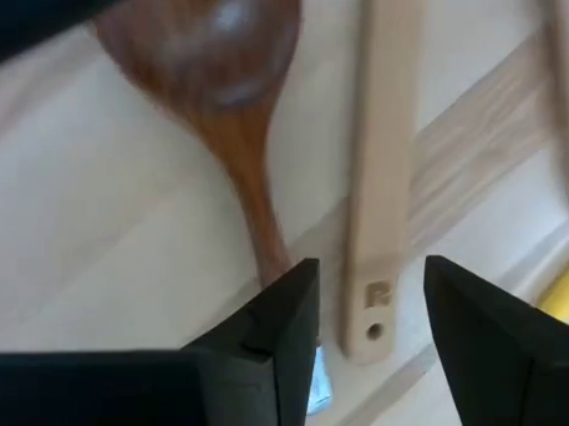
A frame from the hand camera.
Operator: If the wooden slotted turner at pixel (x=376, y=191) rolls and bumps the dark wooden spoon at pixel (x=230, y=90), does the dark wooden spoon at pixel (x=230, y=90) get pushed right or left as the camera sees it?
Robot: left
Operator: Viewing this photo upside down, on which side of the dark wooden spoon at pixel (x=230, y=90) does the wooden slotted turner at pixel (x=376, y=191) appear: right or left?
Robot: left
